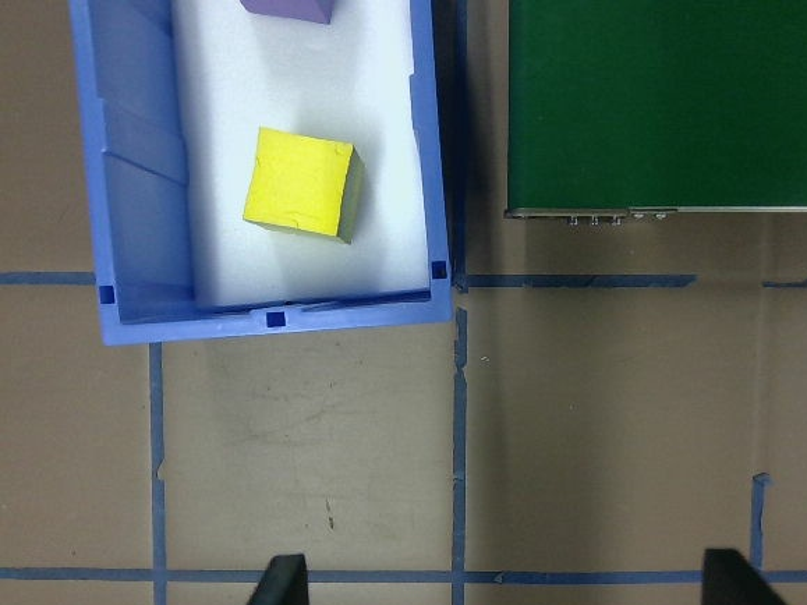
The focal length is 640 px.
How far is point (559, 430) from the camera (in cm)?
51.0
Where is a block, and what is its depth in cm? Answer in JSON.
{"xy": [308, 177], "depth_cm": 40.6}
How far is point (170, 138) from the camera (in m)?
0.44
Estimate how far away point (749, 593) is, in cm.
12.1
